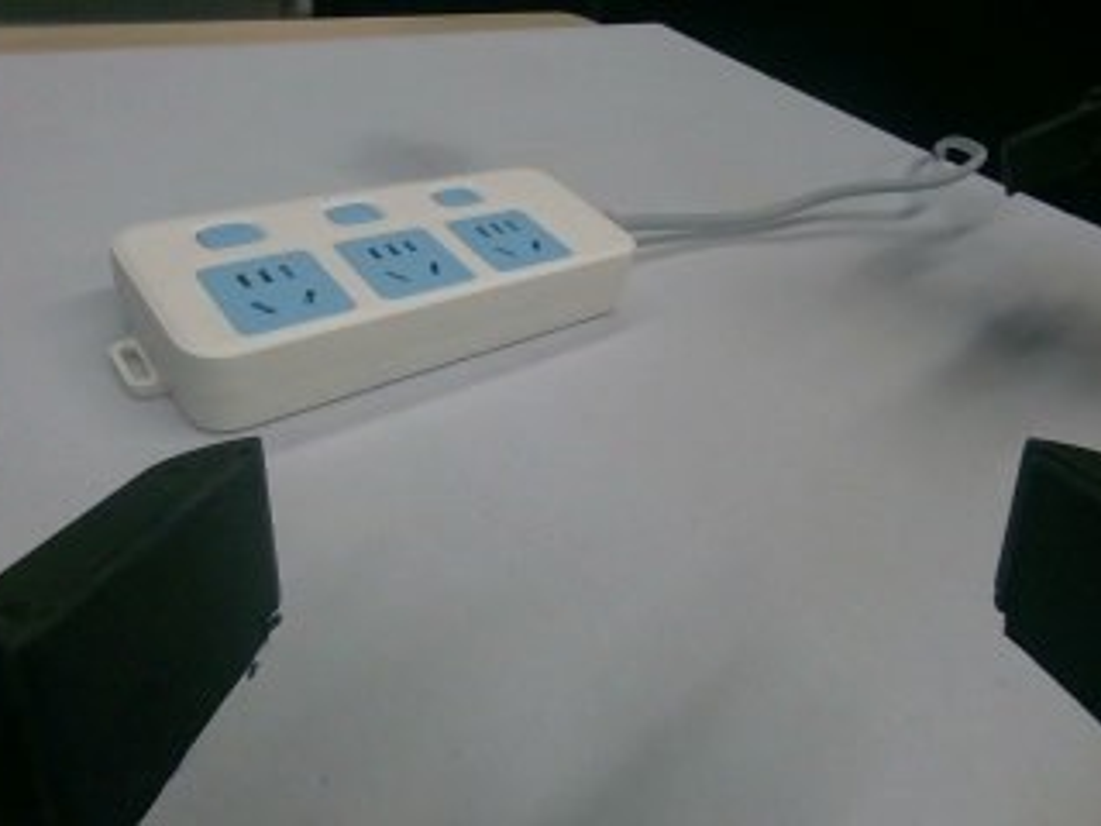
- Tell me the actual length of the power strip. Answer in a sentence.
- My estimate is 16.5 cm.
- Please tell me the depth of the small blue button at pixel (221, 235) as seen from the camera. Tell me briefly.
- 22.8 cm, roughly.
- Depth estimate for the power strip, please. Answer in a sentence.
- It's about 21.2 cm away.
- Q: distance between the small blue button at pixel (221, 235) and the power strip at pixel (301, 301)? Tell me briefly.
- Looks like 4.1 cm.
